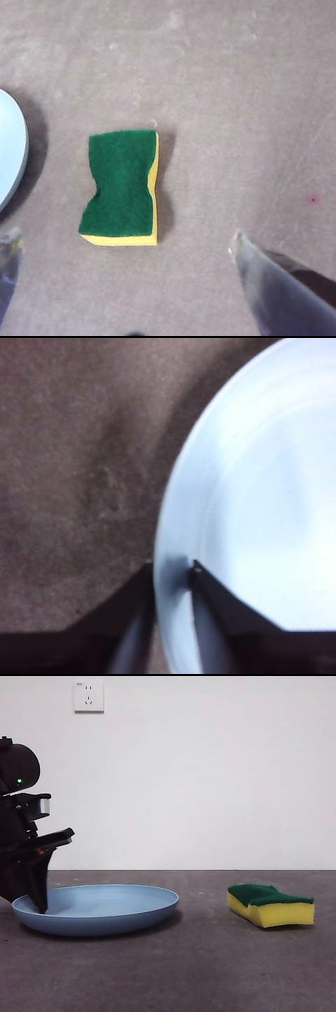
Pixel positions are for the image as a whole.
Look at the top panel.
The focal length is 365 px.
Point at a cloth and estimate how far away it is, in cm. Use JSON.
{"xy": [121, 186], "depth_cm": 31.8}
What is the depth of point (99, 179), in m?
0.336
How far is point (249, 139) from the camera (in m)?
0.333
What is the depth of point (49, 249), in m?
0.355
